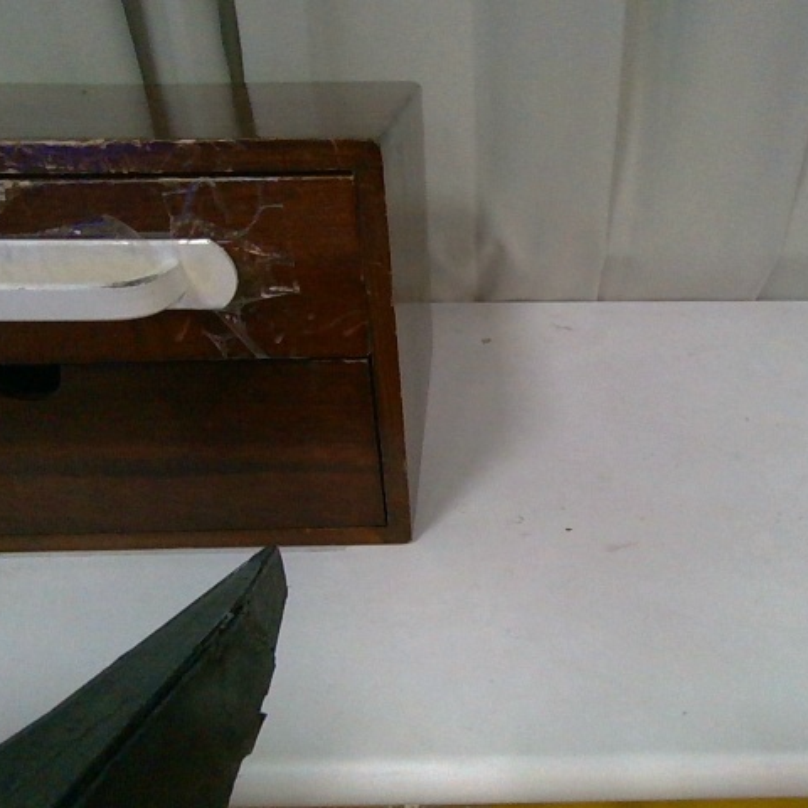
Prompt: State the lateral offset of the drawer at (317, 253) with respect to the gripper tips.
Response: left: 82 millimetres

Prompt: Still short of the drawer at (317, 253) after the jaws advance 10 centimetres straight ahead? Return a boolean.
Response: true

